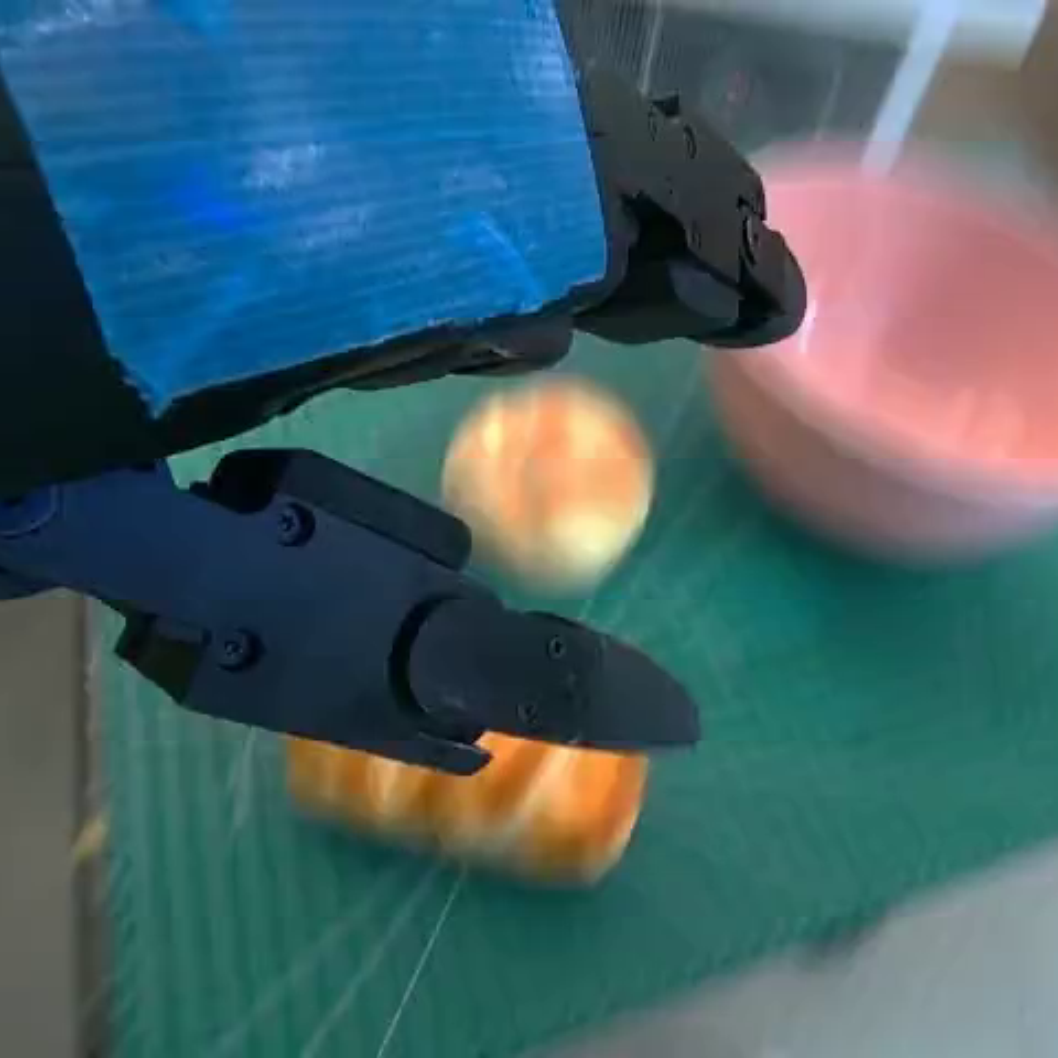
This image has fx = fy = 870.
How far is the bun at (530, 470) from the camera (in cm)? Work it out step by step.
Physical size: about 7.8 cm
Edge pixels: (454, 432), (643, 527)
Size in pixels = sqrt((643 - 454)^2 + (527 - 432)^2) = 212 px
Depth = focal length * physical size / size in pixels = 870 * 7.8 / 212 = 32.0 cm
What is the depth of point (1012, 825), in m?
0.31
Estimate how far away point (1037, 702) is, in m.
0.34
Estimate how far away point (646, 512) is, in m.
0.33
